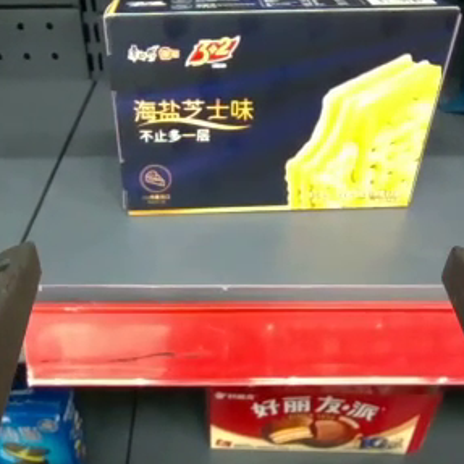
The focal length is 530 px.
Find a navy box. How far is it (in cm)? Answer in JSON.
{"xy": [283, 109], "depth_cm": 28.0}
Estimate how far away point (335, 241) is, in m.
0.285
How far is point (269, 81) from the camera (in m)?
0.273
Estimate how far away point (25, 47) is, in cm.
47.1
